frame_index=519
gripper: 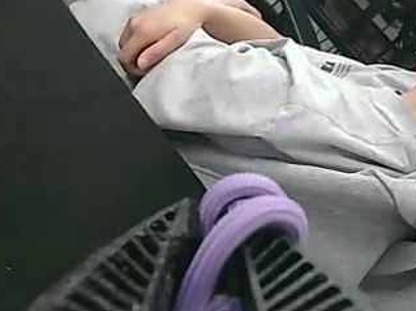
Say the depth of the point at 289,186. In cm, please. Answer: 62.2 cm.
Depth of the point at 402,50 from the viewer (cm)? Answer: 140.7 cm.
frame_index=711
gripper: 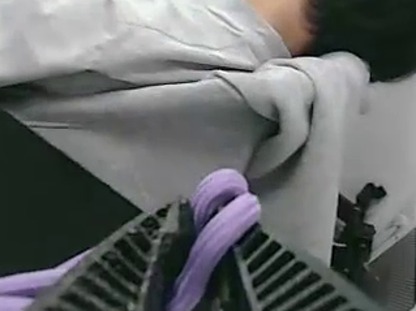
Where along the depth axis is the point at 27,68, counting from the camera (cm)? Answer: 56.4 cm.
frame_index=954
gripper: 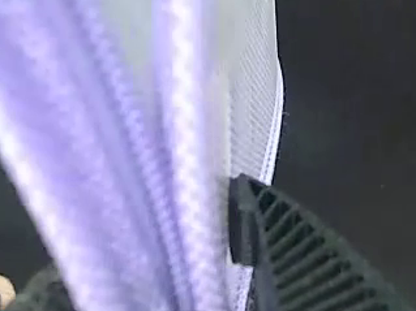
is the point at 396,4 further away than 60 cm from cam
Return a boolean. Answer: False
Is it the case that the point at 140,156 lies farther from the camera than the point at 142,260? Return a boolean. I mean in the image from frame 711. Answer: True
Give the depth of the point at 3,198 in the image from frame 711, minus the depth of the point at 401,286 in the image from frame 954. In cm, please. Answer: 17.2 cm.
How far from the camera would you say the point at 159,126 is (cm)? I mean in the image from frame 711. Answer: 57.2 cm.
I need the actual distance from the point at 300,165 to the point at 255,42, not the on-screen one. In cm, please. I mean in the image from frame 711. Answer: 14.3 cm.
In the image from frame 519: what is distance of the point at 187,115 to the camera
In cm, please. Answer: 65.7 cm.
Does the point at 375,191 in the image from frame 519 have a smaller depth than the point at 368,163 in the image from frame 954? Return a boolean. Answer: False
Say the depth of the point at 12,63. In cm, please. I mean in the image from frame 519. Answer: 55.9 cm.
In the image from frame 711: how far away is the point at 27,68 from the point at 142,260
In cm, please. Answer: 49.1 cm.
